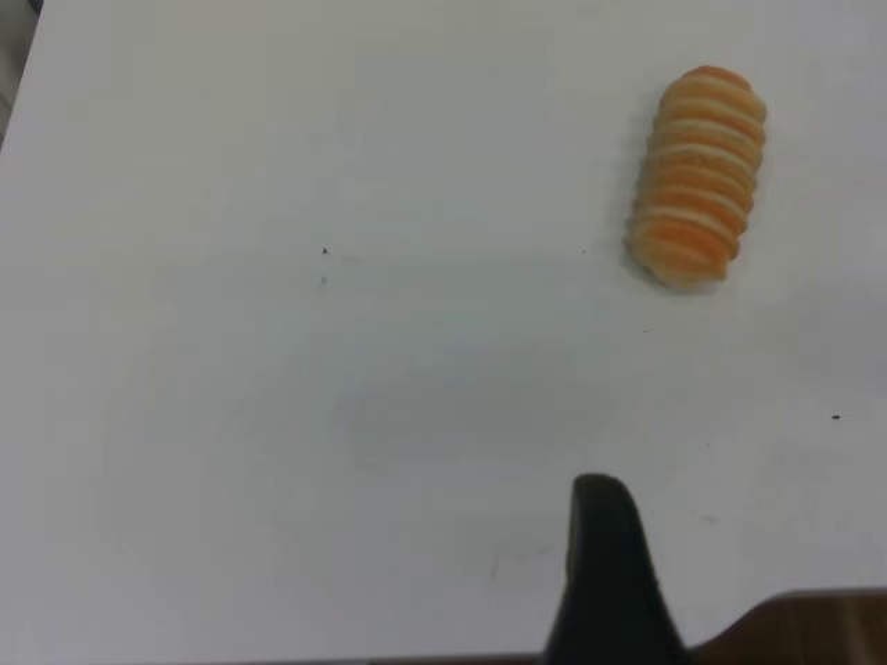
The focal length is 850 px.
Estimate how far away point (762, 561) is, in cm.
41.4
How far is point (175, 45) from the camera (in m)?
0.582
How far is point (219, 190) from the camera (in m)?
0.526
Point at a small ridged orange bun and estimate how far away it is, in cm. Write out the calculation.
Location: (707, 142)
Edges: (645, 166), (755, 189)
Span in pixels = √((755 - 645)² + (189 - 166)²) = 112 px
Physical span ≈ 6.2 cm
Distance from the camera = focal length × physical span / span in pixels = 850 × 6.2 / 112 = 47.1 cm
